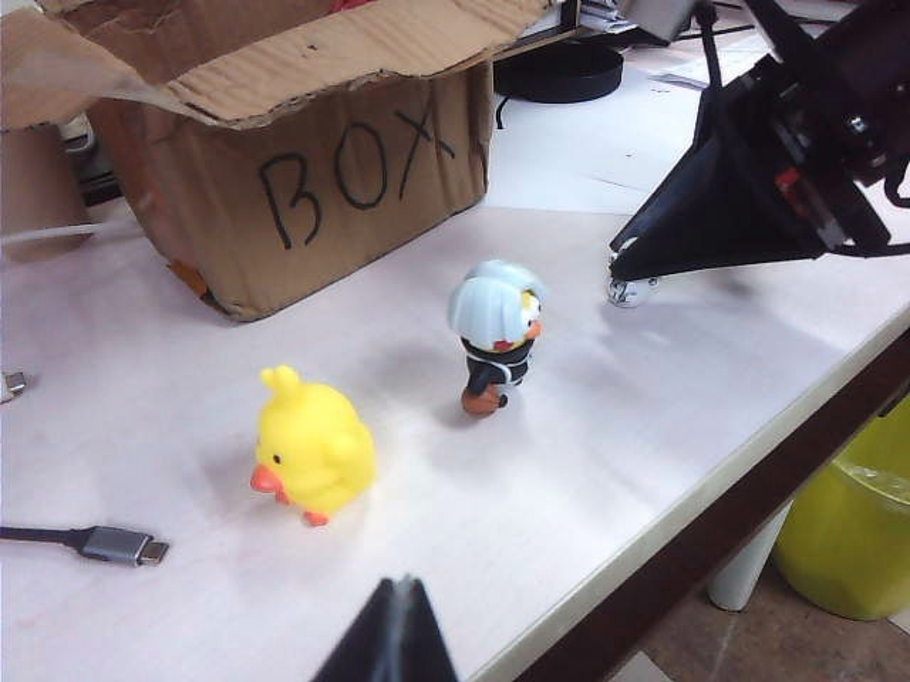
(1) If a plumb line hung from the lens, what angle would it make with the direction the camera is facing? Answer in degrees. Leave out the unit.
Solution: 50
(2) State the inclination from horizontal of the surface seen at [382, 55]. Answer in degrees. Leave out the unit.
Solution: 19
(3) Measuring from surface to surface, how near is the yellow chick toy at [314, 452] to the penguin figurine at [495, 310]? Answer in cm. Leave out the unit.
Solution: 4
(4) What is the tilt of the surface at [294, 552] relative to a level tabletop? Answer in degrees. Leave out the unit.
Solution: 0
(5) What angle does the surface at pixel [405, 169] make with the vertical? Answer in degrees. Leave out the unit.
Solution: 1
